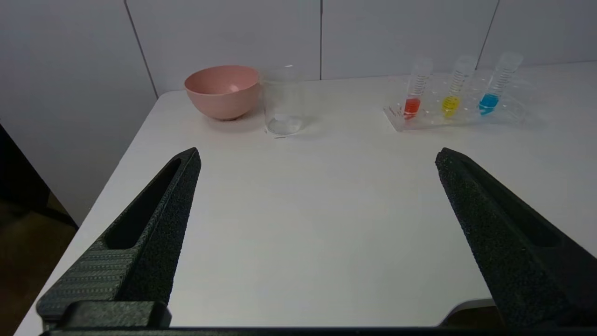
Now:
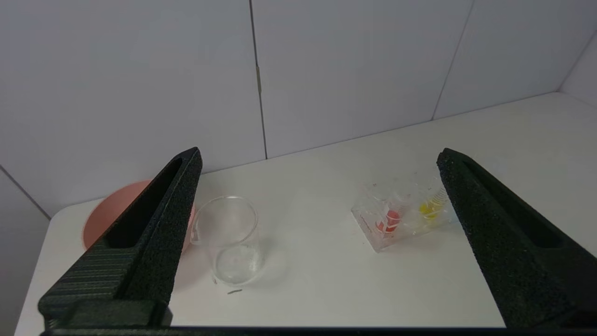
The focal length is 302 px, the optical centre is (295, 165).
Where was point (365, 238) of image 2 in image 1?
[390, 124]
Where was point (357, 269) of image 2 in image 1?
[378, 139]
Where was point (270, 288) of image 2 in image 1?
[305, 140]
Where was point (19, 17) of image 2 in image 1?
out of view
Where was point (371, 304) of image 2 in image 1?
[384, 157]
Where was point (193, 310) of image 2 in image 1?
[246, 144]
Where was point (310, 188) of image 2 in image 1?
[352, 94]
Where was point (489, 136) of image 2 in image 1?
[531, 79]
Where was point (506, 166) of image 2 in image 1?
[541, 98]
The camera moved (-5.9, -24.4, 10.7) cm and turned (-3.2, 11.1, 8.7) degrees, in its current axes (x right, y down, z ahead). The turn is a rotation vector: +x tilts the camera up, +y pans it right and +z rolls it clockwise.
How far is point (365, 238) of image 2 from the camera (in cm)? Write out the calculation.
Match in image 1: (390, 124)
Lens distortion: small
Corrected for the turn = (390, 124) rotated by (3.2, -11.1, -8.7) degrees = (321, 99)
Parallax in y = 99 - 238 = -139 px
Pixels from centre = 99 - 165 = -66 px
Depth = (focal length · move down - pixels from centre · move ahead) / parallax = (302 · (-24.4) - (-66) · 10.7) / (-139) = (-7368.8 - (-706.2)) / (-139) = -6662.6 / (-139) = 47.9 cm
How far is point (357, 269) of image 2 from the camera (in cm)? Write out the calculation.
Match in image 1: (378, 139)
Lens distortion: small
Corrected for the turn = (378, 139) rotated by (3.2, -11.1, -8.7) degrees = (312, 115)
Parallax in y = 115 - 269 = -154 px
Pixels from centre = 115 - 165 = -50 px
Depth = (focal length · move down - pixels from centre · move ahead) / parallax = (302 · (-24.4) - (-50) · 10.7) / (-154) = (-7368.8 - (-535)) / (-154) = -6833.8 / (-154) = 44.4 cm
